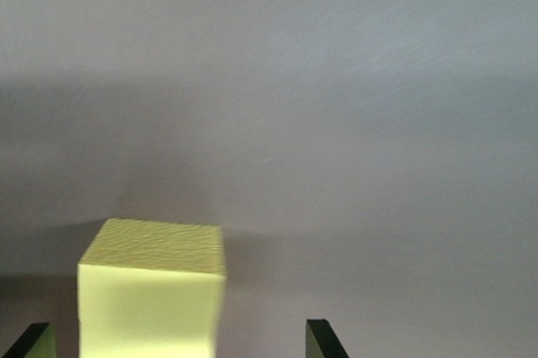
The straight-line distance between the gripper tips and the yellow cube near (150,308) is 2 centimeters.
